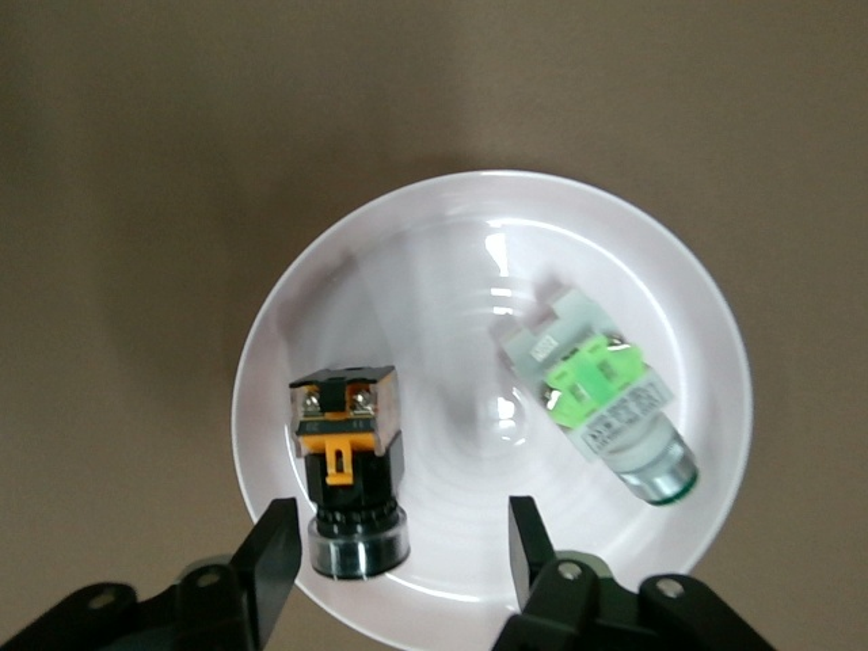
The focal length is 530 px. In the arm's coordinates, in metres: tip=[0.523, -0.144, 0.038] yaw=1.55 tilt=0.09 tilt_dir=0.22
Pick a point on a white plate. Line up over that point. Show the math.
White plate: at (404, 285)
Going straight down, the gripper lands at: (404, 487)
Error right in the picture ≈ 0.002 m
Error up in the picture ≈ 0.068 m
Picture right, in the arm's axes = (cos(yaw), sin(yaw)) = (cos(1.55), sin(1.55)) = (0.021, 1.000)
Picture up, in the arm's axes = (-sin(yaw), cos(yaw)) = (-1.000, 0.021)
Move = error right × picture right + error up × picture up = 0.002 × (0.021, 1.000) + 0.068 × (-1.000, 0.021) = (-0.068, 0.003) m
Target = tip + move = (0.523, -0.144) + (-0.068, 0.003) = (0.455, -0.141) m
Distance to move = √((-0.068)² + 0.003²) = 0.068 m
Lined up to begin with (within 0.02 m)? 0.068 ≥ 0.02, so no
